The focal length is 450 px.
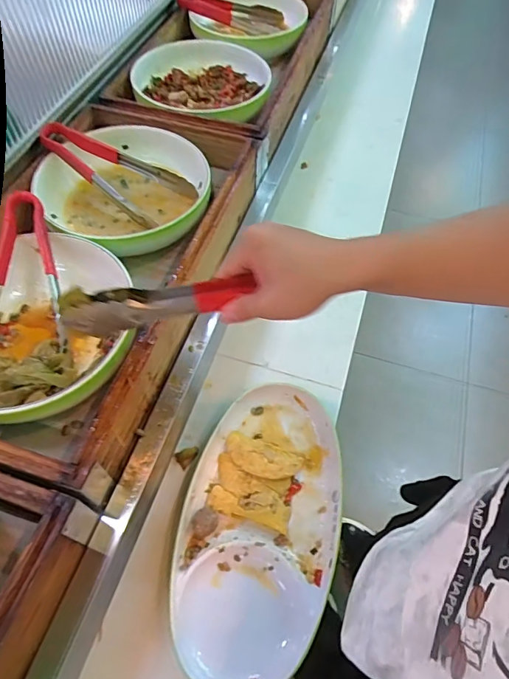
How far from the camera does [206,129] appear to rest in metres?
0.690

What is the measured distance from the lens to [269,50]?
88.0 centimetres

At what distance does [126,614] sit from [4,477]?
0.239 metres

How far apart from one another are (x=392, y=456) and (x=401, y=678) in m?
1.159

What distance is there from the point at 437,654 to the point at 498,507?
103 millimetres

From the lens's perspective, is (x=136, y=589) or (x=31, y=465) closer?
(x=31, y=465)

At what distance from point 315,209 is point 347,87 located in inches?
19.99

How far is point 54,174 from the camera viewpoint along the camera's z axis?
0.653m

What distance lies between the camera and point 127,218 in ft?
2.101

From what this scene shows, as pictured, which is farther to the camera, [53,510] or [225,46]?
[225,46]

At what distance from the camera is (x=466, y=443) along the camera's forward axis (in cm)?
144.2

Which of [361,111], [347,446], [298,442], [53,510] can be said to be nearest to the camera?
[53,510]

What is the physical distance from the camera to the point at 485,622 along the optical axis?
270mm

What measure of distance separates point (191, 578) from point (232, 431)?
0.191 m

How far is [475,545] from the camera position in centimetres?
31.4

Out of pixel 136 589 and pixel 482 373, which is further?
pixel 482 373

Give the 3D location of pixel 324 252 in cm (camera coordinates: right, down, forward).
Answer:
(5.5, -6.8, 34.7)

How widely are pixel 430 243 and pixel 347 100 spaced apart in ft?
3.279

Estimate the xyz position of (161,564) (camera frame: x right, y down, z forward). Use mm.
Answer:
(-118, 287, 568)

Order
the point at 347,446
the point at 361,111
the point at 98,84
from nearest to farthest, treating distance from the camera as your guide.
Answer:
the point at 98,84, the point at 361,111, the point at 347,446

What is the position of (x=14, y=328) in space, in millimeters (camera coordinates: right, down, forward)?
(-298, -13, 553)

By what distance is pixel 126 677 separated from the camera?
49.3 centimetres

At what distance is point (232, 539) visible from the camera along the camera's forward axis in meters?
0.553
